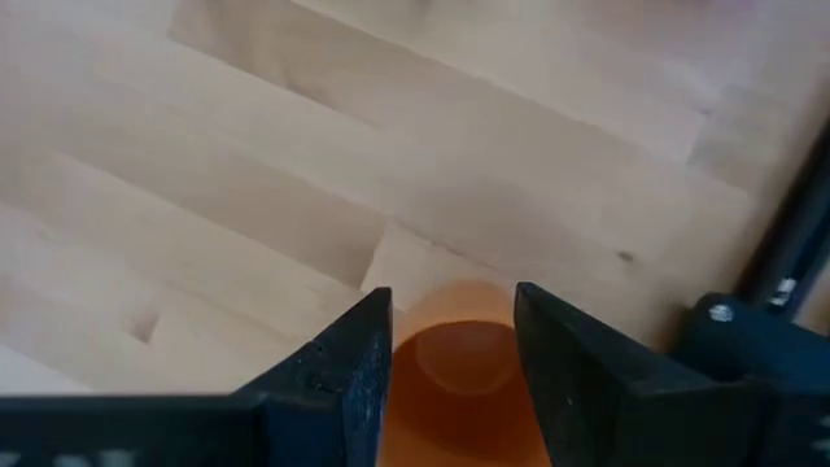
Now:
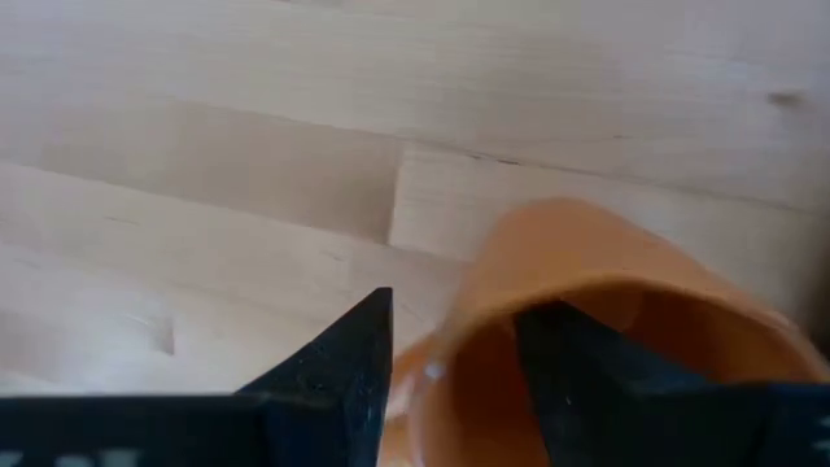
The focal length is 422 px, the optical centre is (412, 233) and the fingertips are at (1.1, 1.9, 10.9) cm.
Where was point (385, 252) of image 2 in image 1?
[355, 295]
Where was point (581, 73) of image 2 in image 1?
[509, 206]
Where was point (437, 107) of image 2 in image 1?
[412, 203]
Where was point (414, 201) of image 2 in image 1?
[384, 262]
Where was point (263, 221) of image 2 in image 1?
[267, 251]
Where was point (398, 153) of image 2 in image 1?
[382, 228]
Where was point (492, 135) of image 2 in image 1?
[445, 230]
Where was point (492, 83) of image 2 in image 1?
[452, 197]
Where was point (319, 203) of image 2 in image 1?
[315, 248]
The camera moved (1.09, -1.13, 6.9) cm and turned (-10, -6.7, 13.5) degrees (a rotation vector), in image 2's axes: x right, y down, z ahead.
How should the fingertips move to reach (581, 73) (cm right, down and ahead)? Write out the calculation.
Match in image 1: (509, 206)
Lens distortion: small
With the camera's turn undone = (509, 206) rotated by (10, 6.7, -13.5) degrees = (548, 99)
Parallax in x = 548 - 581 = -33 px
Pixels from centre = 548 - 412 = 136 px
Depth = (focal length · move right - pixels from centre · move ahead) / parallax = (422 · 1.09 - 136 · 6.9) / (-33) = (459.98 - 938.4) / (-33) = -478.42 / (-33) = 14.5 cm
Right of the camera = (x - centre x) · depth / focal length = (581 - 412) · 14.5 / 422 = 5.8 cm
Down from the camera = (y - centre y) · depth / focal length = (73 - 233) · 14.5 / 422 = -5.5 cm
Offset = (right, down, depth) - fingertips = (5.8, -5.5, 14.5) - (1.1, 1.9, 10.9) = (4.7, -7.4, 3.6) cm
Would the fingertips close on that exact spot? no
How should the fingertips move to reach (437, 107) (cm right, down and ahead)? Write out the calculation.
Match in image 1: (412, 203)
Lens distortion: small, but the parallax is too slight for a reliable depth
Depth by eye ≈ 16.7 cm
Right of the camera = (x - centre x) · depth / focal length = (437 - 412) · 16.7 / 422 = 1.0 cm
Down from the camera = (y - centre y) · depth / focal length = (107 - 233) · 16.7 / 422 = -5.0 cm
Offset = (right, down, depth) - fingertips = (1.0, -5.0, 16.7) - (1.1, 1.9, 10.9) = (-0.1, -6.9, 5.8) cm
Would the fingertips close on that exact spot? no
